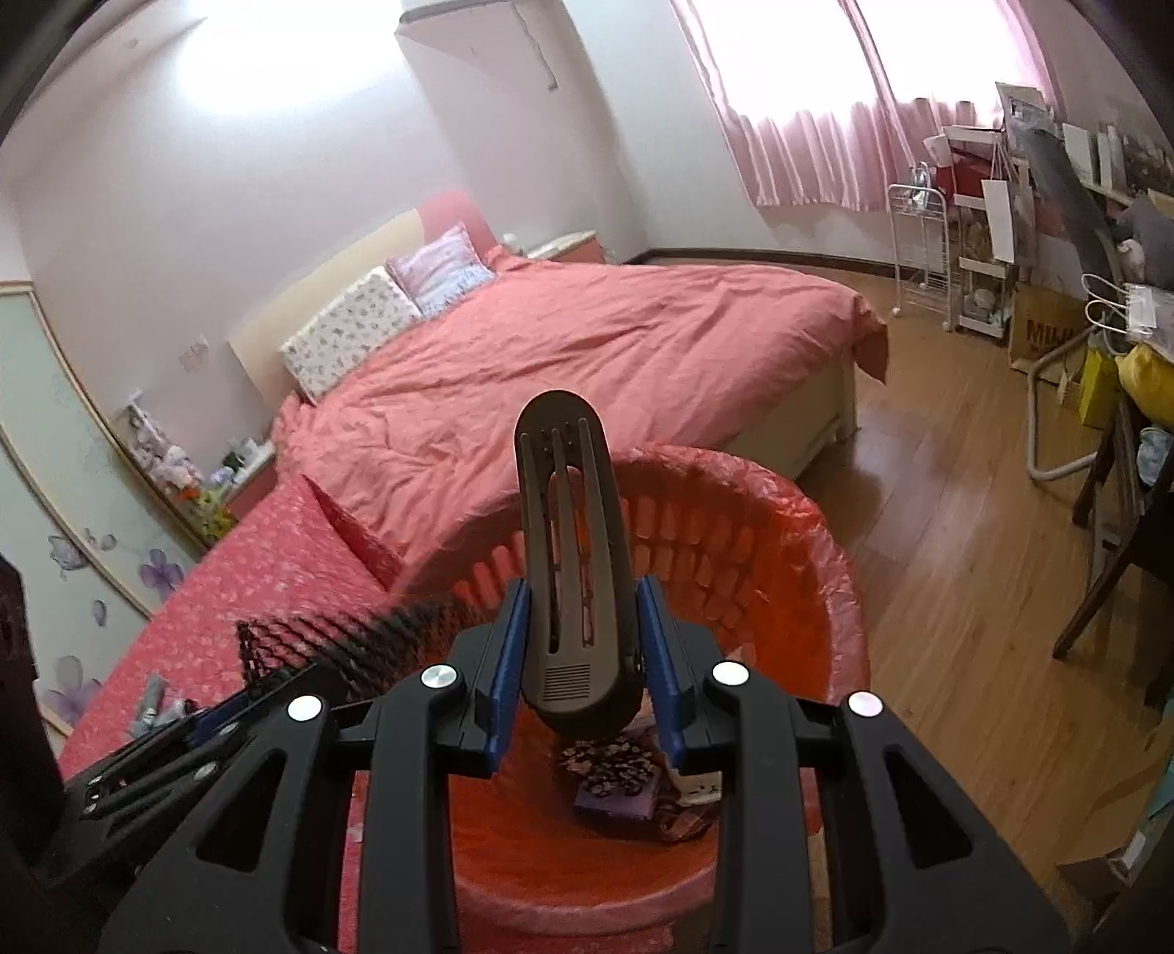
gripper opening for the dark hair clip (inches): 1
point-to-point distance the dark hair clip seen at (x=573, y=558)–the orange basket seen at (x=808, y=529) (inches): 5
